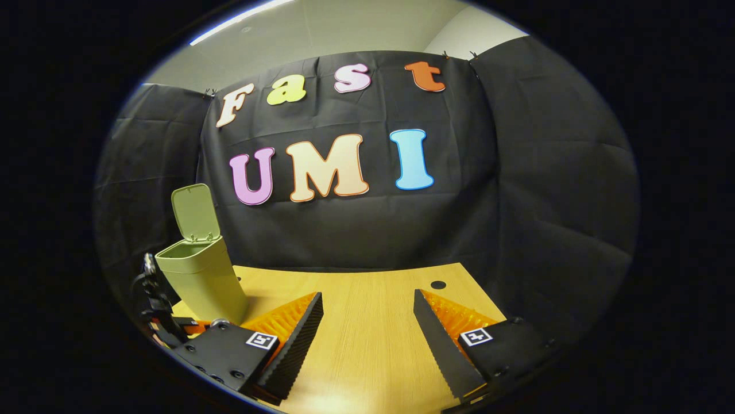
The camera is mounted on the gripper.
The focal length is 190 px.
The spot at pixel [266, 245] and the spot at pixel [434, 110]: which is further from the camera?
[a] the spot at pixel [266, 245]
[b] the spot at pixel [434, 110]
Answer: [a]
The spot at pixel [361, 339] and the spot at pixel [331, 225]: which is further from the camera?
[a] the spot at pixel [331, 225]
[b] the spot at pixel [361, 339]
Answer: [a]
what is distance of the spot at pixel [484, 269] to the camera
[a] 26.3 cm
[b] 45.8 cm
[c] 15.1 cm
[d] 79.7 cm
Answer: [d]
Check whether the distance from the camera to the spot at pixel [277, 172] exceeds 100 cm.
[a] Yes
[b] No
Answer: [b]
does the spot at pixel [337, 258] sit further than 200 cm away from the lens
[a] No
[b] Yes
Answer: [a]
